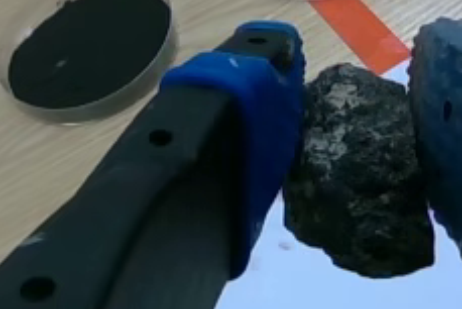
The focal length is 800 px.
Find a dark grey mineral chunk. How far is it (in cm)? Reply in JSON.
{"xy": [352, 190], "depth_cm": 13.5}
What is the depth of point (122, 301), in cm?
7.9
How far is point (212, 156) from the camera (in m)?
0.107
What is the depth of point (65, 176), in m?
0.346
